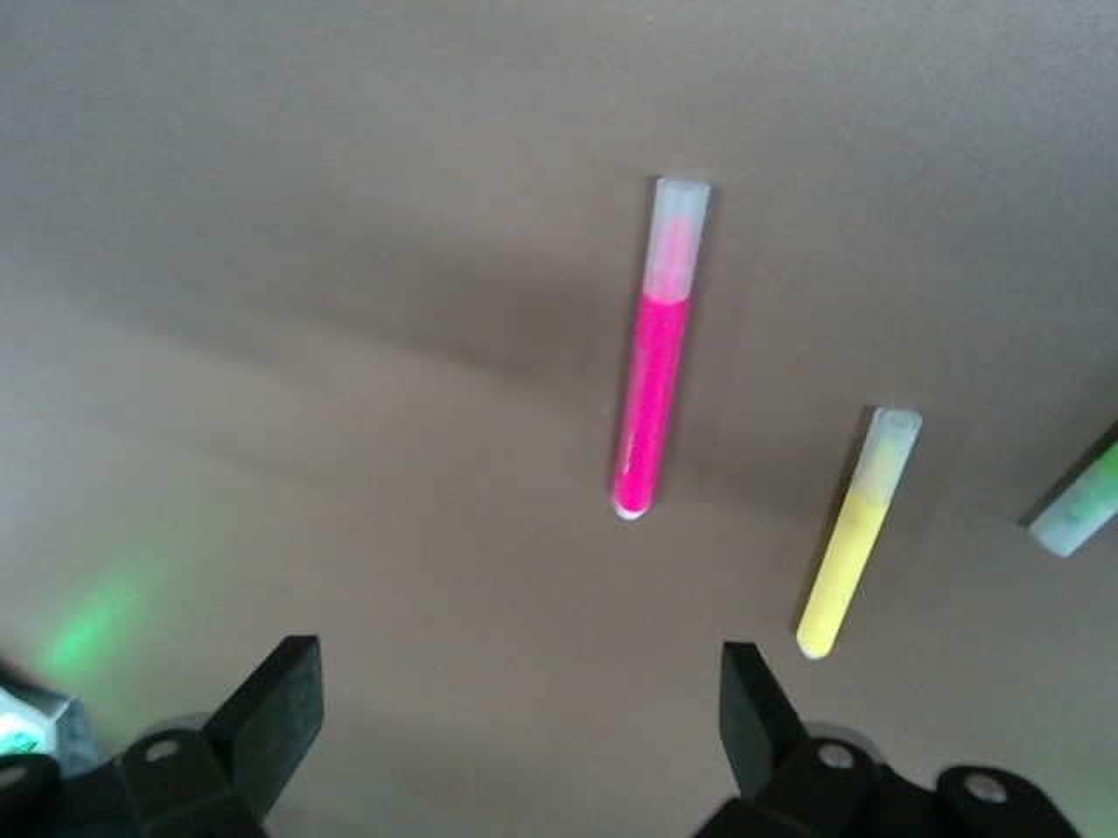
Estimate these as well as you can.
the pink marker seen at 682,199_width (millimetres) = 15
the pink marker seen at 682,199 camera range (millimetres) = 200
